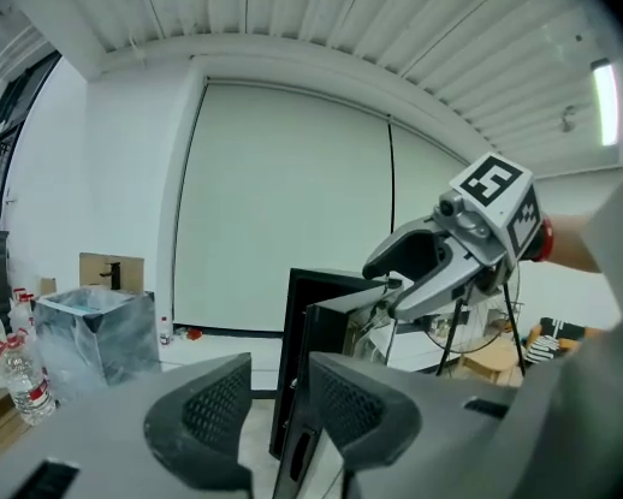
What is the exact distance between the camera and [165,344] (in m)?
0.91

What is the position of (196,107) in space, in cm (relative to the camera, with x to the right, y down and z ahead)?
(-88.5, -120.0, 110.9)

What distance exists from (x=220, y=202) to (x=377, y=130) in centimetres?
159.3

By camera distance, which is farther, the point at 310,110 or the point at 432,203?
the point at 432,203

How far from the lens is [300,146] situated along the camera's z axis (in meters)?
1.38

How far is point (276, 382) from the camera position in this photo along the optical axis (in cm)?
111.6

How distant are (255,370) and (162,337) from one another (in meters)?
0.69

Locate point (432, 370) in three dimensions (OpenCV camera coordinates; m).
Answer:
(1.337, 1.247, 1.562)

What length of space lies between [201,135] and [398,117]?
6.279 feet

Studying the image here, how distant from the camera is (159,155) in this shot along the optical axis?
0.89m

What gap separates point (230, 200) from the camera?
1.22m

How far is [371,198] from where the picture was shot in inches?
61.24

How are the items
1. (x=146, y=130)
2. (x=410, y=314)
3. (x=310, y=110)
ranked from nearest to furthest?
(x=410, y=314), (x=146, y=130), (x=310, y=110)

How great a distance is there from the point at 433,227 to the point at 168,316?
1.49m

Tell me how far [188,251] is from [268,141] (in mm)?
1057

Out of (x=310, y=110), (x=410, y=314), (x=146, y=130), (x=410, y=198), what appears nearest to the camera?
(x=410, y=314)

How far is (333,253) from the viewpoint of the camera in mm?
1445

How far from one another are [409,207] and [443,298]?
5.894 feet

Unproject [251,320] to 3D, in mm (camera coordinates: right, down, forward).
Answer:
(-440, 537, 1252)

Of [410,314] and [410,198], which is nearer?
[410,314]

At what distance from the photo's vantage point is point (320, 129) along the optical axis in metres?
1.44

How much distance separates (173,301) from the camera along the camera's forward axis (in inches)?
42.53

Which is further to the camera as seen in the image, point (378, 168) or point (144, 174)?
point (378, 168)
